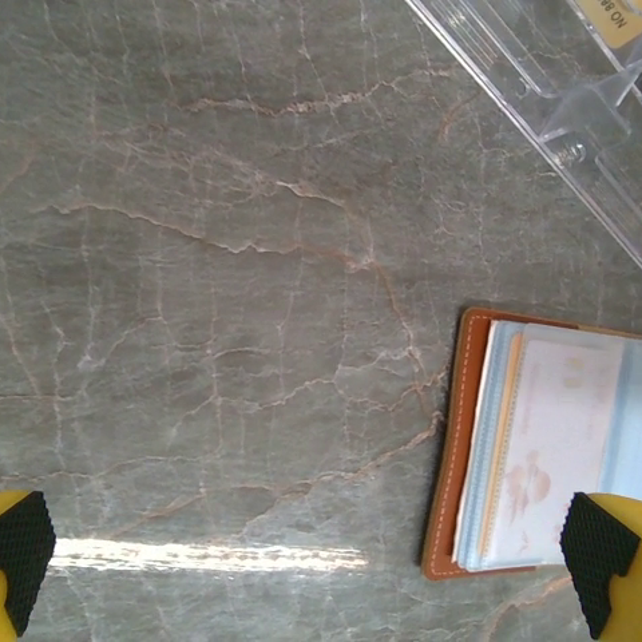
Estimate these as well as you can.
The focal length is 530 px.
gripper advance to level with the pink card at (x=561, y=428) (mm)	99
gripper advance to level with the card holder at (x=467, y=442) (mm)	88
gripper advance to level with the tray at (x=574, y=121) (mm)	152
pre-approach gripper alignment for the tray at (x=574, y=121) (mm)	105 right and 54 up
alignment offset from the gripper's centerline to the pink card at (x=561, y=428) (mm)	100 right and 55 down
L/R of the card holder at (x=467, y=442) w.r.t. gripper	right
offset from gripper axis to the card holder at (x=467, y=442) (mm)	60 right and 53 down
